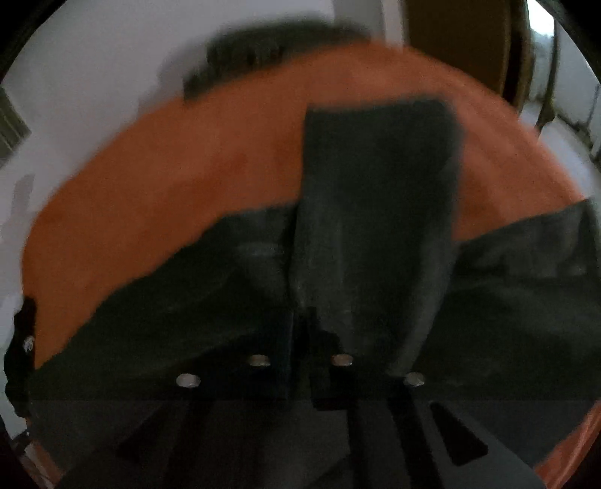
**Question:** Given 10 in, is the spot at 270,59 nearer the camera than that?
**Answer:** No.

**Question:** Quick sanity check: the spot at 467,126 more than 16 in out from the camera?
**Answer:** No.

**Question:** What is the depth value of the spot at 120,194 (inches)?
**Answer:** Roughly 12.8 in from the viewpoint.

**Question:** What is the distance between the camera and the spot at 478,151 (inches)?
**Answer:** Approximately 7.9 in.

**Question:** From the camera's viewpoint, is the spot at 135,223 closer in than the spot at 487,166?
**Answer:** No.

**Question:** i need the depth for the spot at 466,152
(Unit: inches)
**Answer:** 8.1 in or so.

